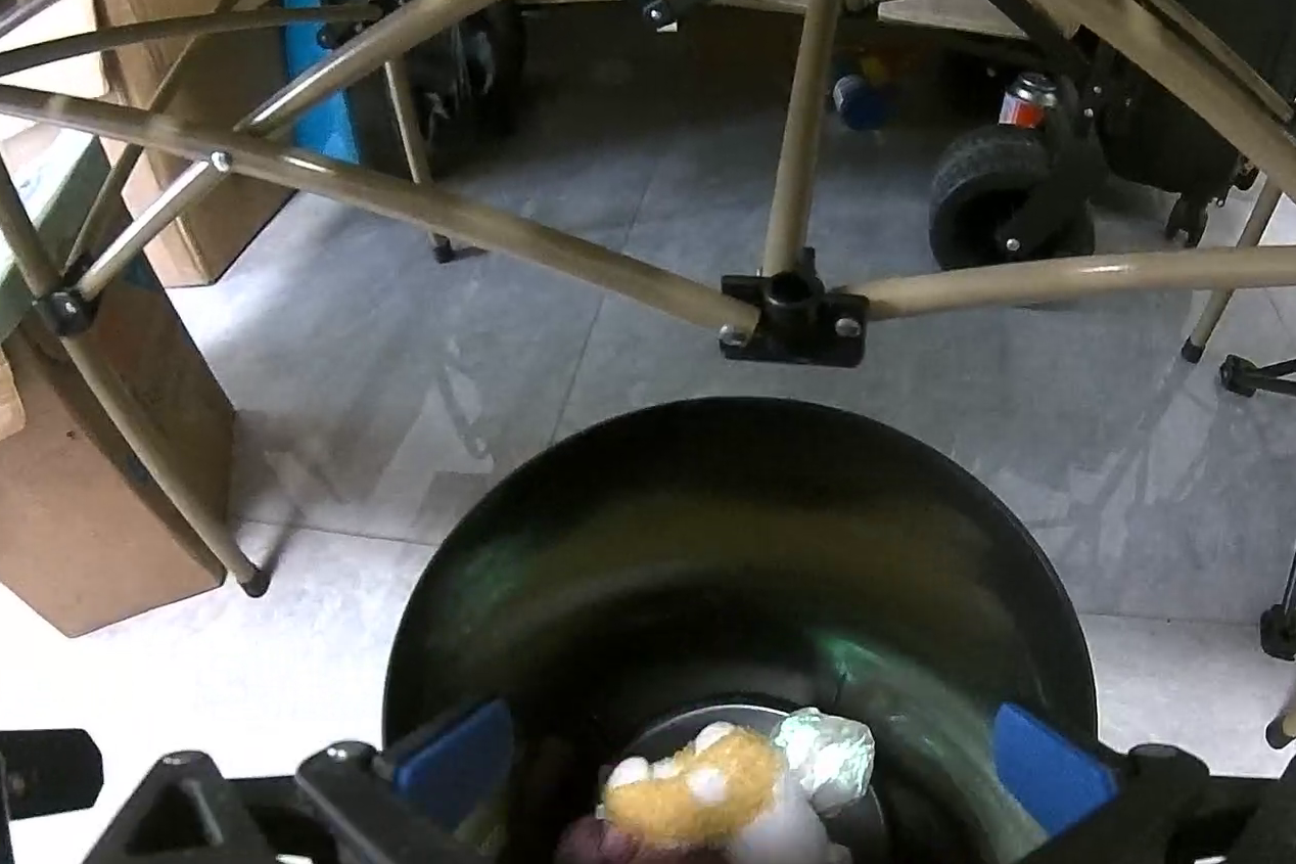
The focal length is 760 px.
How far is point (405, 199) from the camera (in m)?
0.211
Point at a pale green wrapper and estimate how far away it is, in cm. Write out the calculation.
Position in the image: (831, 748)
Edges: (805, 707), (860, 802)
Size in the image = sqrt((860 - 805)^2 + (802 - 707)^2) = 110 px
True size: about 6.4 cm
Distance = focal length * true size / size in the image = 760 * 6.4 / 110 = 44.2 cm
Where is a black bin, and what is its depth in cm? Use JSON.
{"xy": [734, 524], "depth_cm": 31.6}
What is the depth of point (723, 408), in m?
0.272
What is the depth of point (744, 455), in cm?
28.9
